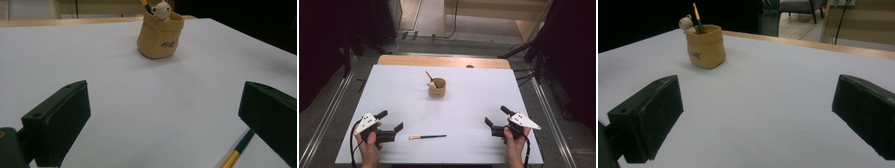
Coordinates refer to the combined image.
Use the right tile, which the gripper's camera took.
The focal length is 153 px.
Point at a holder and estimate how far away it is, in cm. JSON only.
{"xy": [704, 45], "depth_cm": 30.2}
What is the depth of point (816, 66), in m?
0.311
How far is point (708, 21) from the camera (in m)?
1.516
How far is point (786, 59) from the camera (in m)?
0.345
